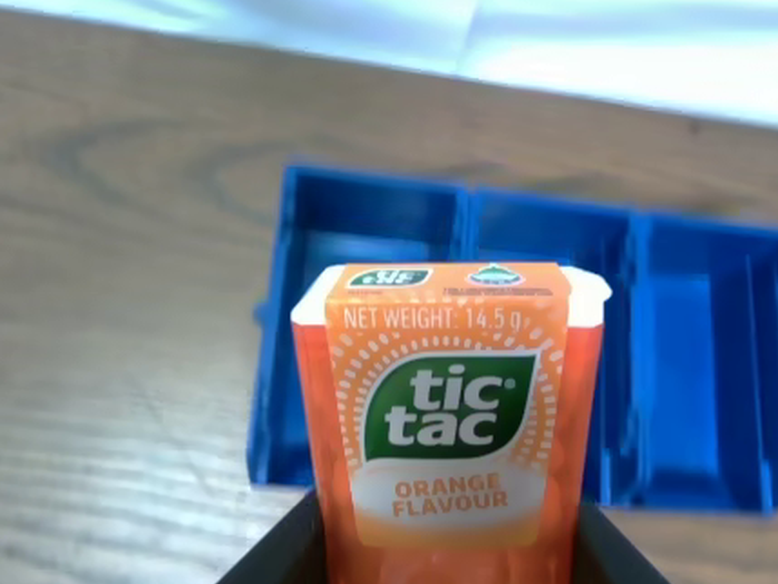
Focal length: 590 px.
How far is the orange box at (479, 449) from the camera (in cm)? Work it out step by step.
Actual size ~ 3.7 cm
Opposite edges: (311, 449), (584, 449)
Size in the image = 584 - 311 = 273 px
Distance from the camera = focal length * actual size / size in the image = 590 * 3.7 / 273 = 8.0 cm
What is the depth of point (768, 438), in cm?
34.0
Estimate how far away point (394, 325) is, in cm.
7.2
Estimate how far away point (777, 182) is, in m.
0.455
